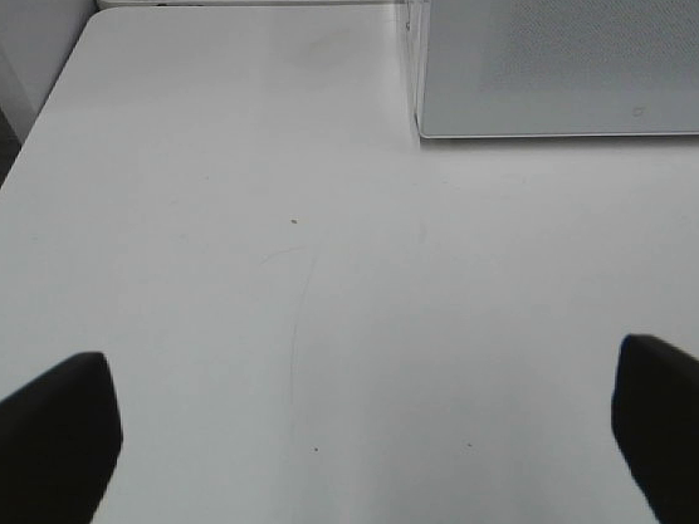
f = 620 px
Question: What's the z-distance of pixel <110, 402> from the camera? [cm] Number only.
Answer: 12.1

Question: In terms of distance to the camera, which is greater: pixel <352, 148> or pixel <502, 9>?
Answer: pixel <352, 148>

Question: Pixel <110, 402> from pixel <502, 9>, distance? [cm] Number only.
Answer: 39.5

